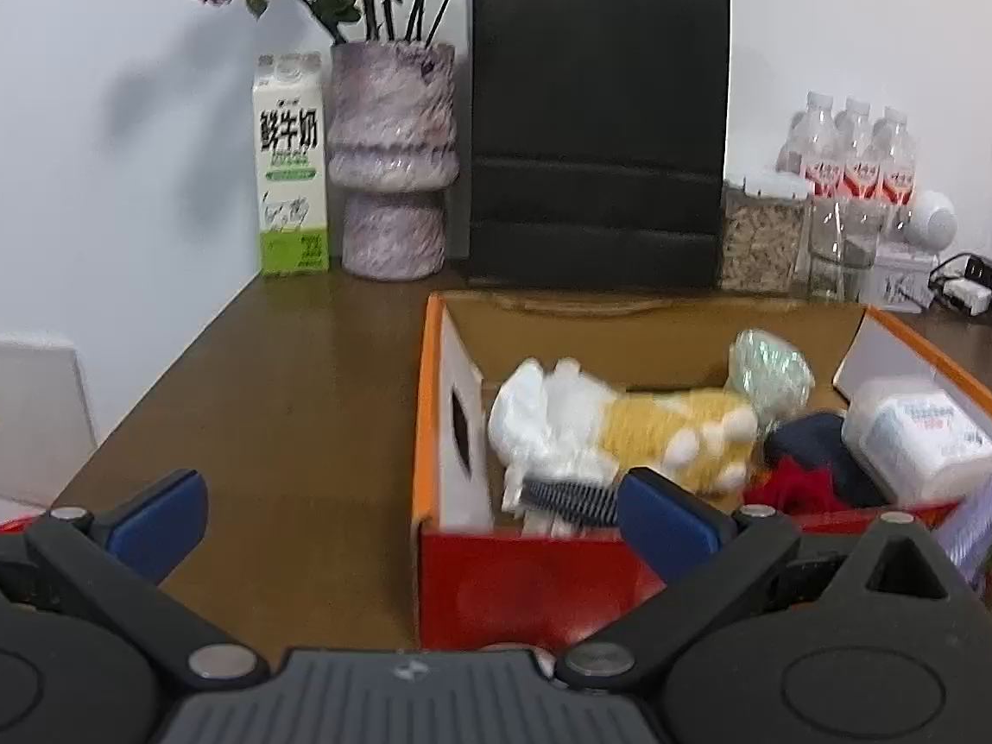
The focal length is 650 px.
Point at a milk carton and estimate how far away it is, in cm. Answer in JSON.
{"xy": [291, 164], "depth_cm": 64.5}
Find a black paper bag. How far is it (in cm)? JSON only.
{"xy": [599, 125], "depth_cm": 58.8}
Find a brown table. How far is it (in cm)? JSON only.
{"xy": [289, 393], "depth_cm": 44.0}
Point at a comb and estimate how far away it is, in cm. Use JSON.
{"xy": [570, 501], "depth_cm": 21.9}
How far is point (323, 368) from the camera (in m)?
0.48
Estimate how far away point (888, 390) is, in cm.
26.6
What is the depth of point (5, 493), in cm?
100.8
